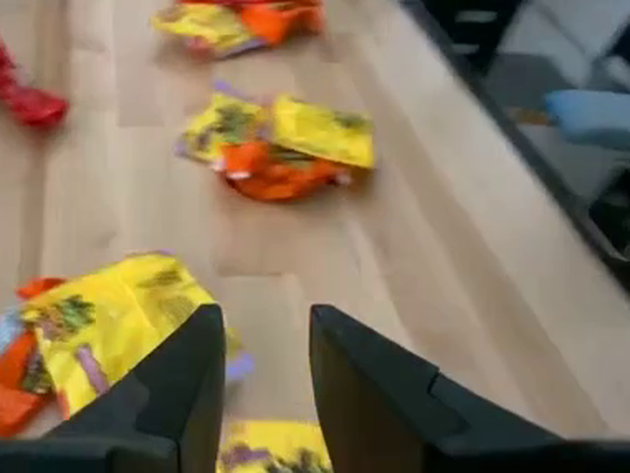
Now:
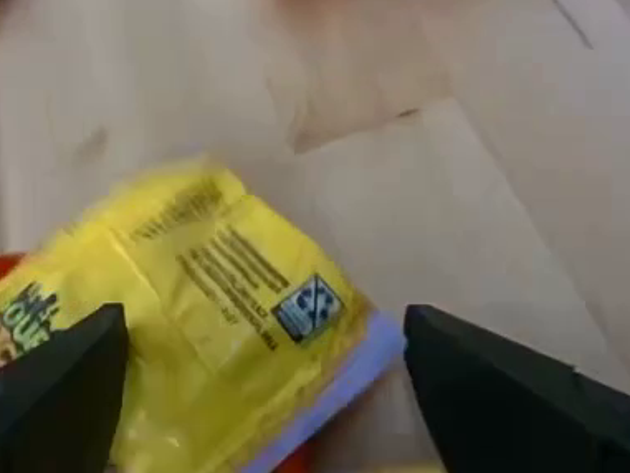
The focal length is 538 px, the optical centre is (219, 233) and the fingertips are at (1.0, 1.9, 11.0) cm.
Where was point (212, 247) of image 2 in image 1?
[175, 301]
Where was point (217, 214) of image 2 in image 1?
[179, 287]
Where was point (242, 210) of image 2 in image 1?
[191, 289]
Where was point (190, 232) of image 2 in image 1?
[164, 291]
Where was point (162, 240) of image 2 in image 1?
[150, 291]
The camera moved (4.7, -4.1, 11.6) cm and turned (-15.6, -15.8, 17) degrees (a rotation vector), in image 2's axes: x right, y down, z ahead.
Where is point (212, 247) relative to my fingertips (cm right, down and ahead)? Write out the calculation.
In image 1: (175, 301)
Lens distortion: small
With the camera's turn undone = (175, 301) rotated by (15.6, 15.8, -17) degrees = (324, 142)
Parallax in x = 324 - 212 = 112 px
Pixels from centre = 324 - 219 = 105 px
Depth = (focal length * move right - pixels from centre * move ahead) / parallax = (538 * 4.7 - 105 * 11.6) / 112 = (2528.6 - 1218) / 112 = 1310.6 / 112 = 11.7 cm
Right of the camera = (x - centre x) * depth / focal length = (212 - 219) * 11.7 / 538 = -0.2 cm
Down from the camera = (y - centre y) * depth / focal length = (247 - 233) * 11.7 / 538 = 0.3 cm
From the fingertips = (right, down, depth) - fingertips = (-0.2, 0.3, 11.7) - (1.0, 1.9, 11.0) = (-1.2, -1.6, 0.7) cm
Between the fingers? maybe
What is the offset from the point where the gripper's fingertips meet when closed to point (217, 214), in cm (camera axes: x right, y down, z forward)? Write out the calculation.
In image 1: (179, 287)
Lens distortion: small
With the camera's turn undone = (179, 287) rotated by (15.6, 15.8, -17) degrees = (324, 127)
Parallax in x = 324 - 217 = 107 px
Pixels from centre = 324 - 219 = 105 px
Depth = (focal length * move right - pixels from centre * move ahead) / parallax = (538 * 4.7 - 105 * 11.6) / 107 = (2528.6 - 1218) / 107 = 1310.6 / 107 = 12.2 cm
Right of the camera = (x - centre x) * depth / focal length = (217 - 219) * 12.2 / 538 = 0.0 cm
Down from the camera = (y - centre y) * depth / focal length = (214 - 233) * 12.2 / 538 = -0.4 cm
From the fingertips = (right, down, depth) - fingertips = (0.0, -0.4, 12.2) - (1.0, 1.9, 11.0) = (-1.0, -2.3, 1.2) cm
Between the fingers? no
